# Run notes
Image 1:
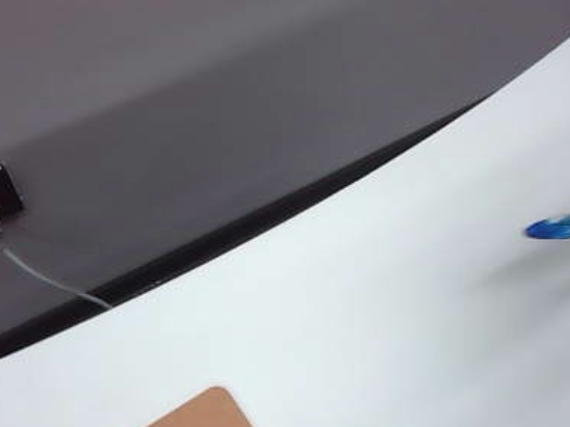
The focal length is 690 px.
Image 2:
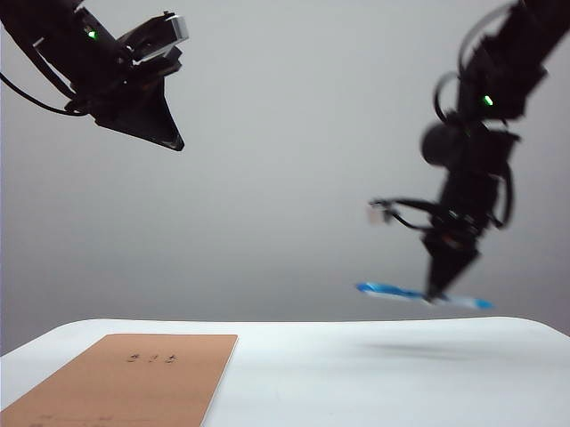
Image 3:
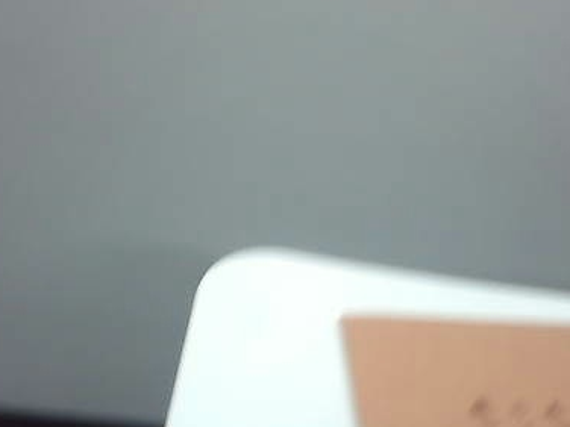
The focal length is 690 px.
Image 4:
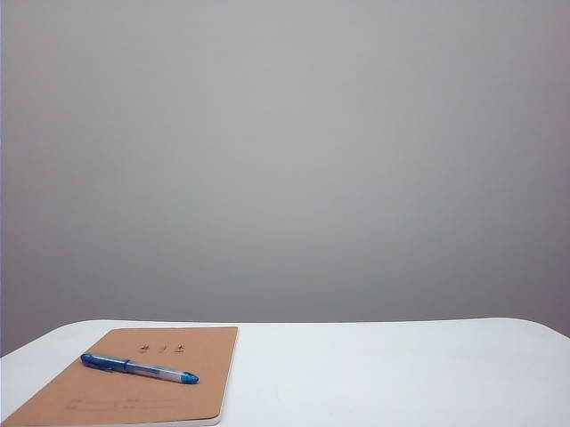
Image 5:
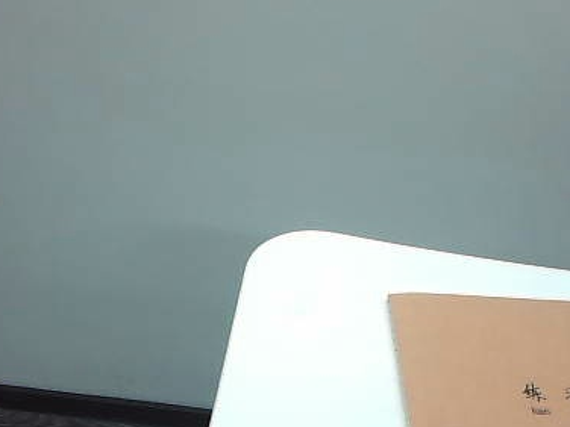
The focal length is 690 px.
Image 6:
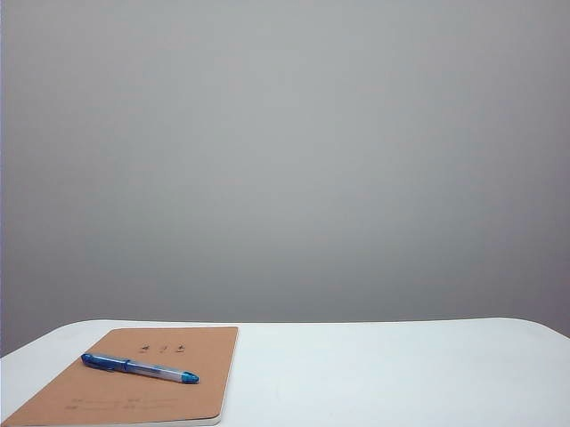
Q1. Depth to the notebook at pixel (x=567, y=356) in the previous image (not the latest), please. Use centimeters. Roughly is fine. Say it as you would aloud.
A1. Thirty-nine centimetres.

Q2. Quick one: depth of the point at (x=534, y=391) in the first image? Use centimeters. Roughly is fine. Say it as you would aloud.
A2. Thirty-seven centimetres.

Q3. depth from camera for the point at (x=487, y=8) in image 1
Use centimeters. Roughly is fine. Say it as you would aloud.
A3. One hundred six centimetres.

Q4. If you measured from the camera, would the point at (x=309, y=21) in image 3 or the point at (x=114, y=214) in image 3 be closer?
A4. The point at (x=309, y=21) in image 3.

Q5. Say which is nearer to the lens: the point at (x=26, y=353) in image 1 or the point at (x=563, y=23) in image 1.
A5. The point at (x=26, y=353) in image 1.

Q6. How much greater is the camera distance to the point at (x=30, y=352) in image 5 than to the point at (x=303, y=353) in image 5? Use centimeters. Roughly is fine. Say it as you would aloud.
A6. Seventy-five centimetres.

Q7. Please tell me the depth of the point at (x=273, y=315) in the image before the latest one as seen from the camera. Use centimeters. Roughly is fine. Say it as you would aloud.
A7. Forty-one centimetres.

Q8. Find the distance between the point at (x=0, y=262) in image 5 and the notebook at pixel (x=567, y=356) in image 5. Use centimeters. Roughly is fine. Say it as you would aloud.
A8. Eighty-five centimetres.

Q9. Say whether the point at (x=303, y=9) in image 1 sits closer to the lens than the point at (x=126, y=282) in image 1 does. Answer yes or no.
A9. Yes.

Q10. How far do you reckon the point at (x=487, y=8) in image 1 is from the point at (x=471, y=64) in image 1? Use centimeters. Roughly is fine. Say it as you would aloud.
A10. Twelve centimetres.

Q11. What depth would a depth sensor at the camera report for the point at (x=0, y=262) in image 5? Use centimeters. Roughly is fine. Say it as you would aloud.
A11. One hundred two centimetres.

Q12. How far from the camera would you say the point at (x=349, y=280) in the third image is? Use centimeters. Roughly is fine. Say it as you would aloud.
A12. Forty-eight centimetres.

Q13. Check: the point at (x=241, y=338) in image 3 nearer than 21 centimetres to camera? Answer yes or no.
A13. No.

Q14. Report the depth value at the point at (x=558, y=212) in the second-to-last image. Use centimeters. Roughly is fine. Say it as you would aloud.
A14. Eighty-five centimetres.

